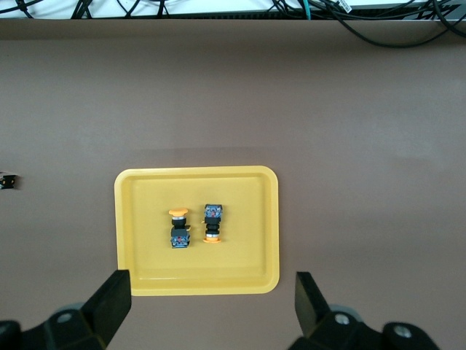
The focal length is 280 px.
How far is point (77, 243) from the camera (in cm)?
60.7
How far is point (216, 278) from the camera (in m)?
0.610
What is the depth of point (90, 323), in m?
0.111
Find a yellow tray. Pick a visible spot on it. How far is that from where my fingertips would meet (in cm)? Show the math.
Where the fingertips would meet: at (216, 278), depth ≈ 16.4 cm
Yellow tray: at (238, 265), depth ≈ 60.9 cm
Forward = object depth - fingertip depth = 60.9 - 16.4 = 44.5 cm
Right of the fingertips ≈ 1.9 cm
Down from the fingertips ≈ 13.4 cm
Distance = √(forward² + right² + down²) = √(44.5² + 1.9² + 13.4²) = 46.5 cm
